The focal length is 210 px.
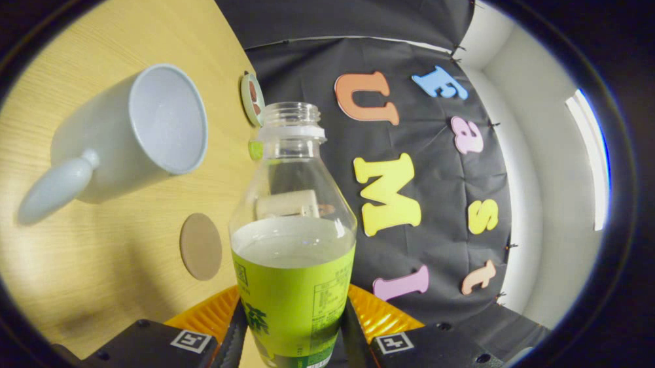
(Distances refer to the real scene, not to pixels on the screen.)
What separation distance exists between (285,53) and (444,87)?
3.007 feet

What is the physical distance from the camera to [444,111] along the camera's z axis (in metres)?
0.974

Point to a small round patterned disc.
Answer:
[252, 98]

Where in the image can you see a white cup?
(135, 134)

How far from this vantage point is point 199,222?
0.901ft

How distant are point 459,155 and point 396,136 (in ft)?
1.306

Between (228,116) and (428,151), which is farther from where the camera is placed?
(428,151)

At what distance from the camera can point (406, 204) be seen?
87.6 centimetres

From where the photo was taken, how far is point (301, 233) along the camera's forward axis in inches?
3.32

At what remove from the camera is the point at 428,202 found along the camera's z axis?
89.7cm

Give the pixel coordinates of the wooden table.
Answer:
(69, 268)

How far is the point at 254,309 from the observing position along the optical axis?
0.084 metres

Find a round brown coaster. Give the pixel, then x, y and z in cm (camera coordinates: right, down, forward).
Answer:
(201,246), at (-18.7, 10.7, 26.2)

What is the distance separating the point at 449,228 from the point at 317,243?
1.040 meters

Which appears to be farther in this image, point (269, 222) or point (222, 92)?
point (222, 92)

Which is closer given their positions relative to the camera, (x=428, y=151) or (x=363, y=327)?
(x=363, y=327)

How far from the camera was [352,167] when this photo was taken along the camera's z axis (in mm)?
856

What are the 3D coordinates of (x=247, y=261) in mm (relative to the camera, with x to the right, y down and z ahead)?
(-34, 39, 81)

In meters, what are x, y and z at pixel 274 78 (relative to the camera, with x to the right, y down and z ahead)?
(-0.220, -0.562, 0.832)

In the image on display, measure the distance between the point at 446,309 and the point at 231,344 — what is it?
1174mm

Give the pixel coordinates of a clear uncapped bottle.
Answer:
(292, 242)

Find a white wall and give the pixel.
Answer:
(540,222)

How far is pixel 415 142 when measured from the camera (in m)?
0.927
